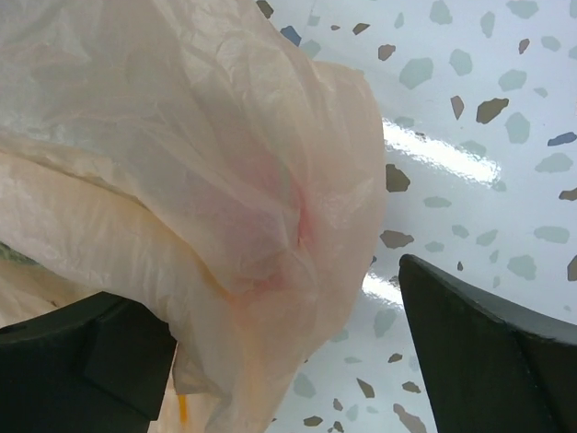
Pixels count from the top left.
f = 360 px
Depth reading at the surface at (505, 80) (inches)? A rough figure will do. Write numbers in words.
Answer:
Eight inches.
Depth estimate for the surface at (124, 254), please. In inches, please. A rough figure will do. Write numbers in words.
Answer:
Four inches.
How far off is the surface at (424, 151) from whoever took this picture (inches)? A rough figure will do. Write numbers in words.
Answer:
Nine inches.
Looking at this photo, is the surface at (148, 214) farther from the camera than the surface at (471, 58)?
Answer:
Nope.
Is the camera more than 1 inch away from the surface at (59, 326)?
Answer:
Yep.
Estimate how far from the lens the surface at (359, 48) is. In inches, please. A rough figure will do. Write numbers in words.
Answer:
Nine inches.
